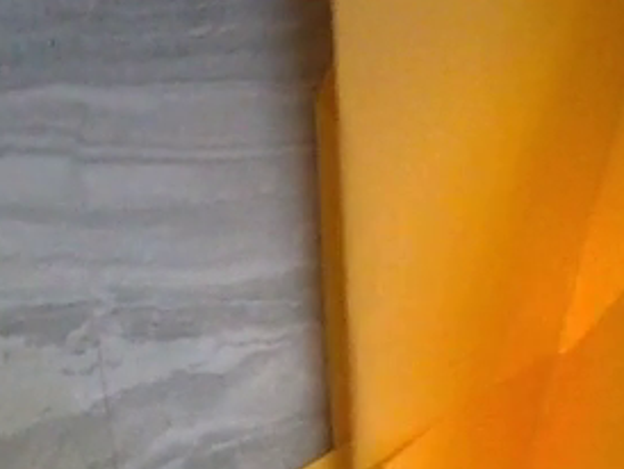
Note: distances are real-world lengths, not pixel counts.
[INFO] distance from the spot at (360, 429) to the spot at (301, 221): 3.0 cm.
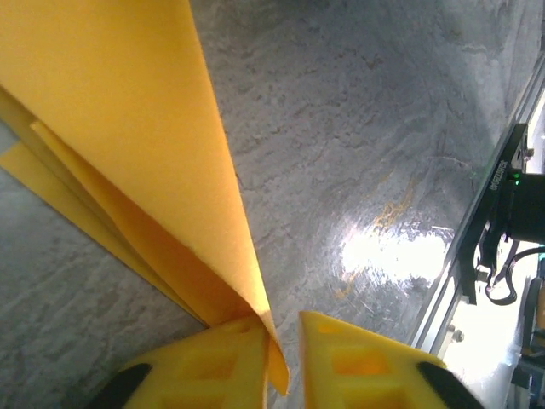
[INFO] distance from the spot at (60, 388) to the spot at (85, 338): 0.9 cm.
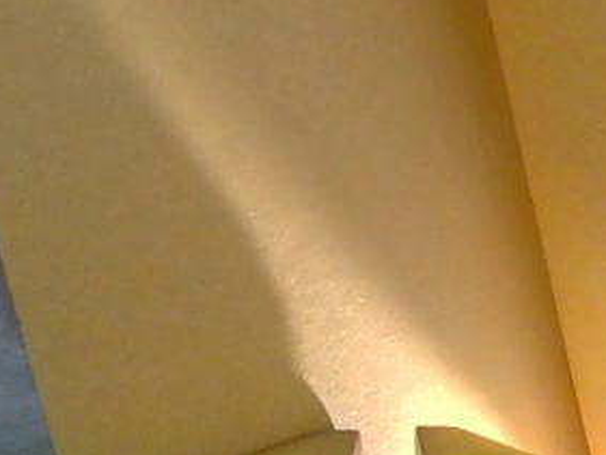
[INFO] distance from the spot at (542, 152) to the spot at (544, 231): 1.1 cm.
